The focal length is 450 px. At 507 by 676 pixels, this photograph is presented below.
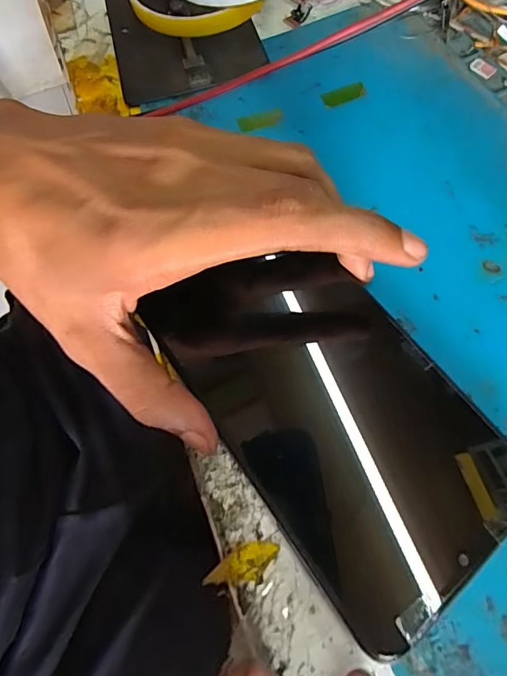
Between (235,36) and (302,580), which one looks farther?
(235,36)

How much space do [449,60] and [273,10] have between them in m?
0.11

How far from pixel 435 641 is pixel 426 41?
0.26 m

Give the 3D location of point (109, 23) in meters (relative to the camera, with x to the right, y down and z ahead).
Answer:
(-0.085, -0.188, 0.226)

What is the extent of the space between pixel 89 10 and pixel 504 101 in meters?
0.24

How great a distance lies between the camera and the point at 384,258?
123 millimetres

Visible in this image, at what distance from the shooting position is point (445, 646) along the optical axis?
0.515 ft

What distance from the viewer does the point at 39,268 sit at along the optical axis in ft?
0.47

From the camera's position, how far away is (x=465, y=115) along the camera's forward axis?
0.635ft

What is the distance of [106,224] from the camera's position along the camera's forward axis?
0.393 feet

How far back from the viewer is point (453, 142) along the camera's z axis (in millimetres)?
191

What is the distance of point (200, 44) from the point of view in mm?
209

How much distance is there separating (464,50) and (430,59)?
2.2 centimetres

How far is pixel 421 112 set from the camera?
0.20 m

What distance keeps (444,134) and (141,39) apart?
171 mm

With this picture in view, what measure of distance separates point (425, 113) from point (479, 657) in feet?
0.67

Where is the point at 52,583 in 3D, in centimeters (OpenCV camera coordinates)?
(-14.7, 16.6, 40.0)

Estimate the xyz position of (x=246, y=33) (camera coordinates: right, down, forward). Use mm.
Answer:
(-4, -170, 210)

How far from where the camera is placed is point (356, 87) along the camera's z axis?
0.666 feet

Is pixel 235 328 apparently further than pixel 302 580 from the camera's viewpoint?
Yes
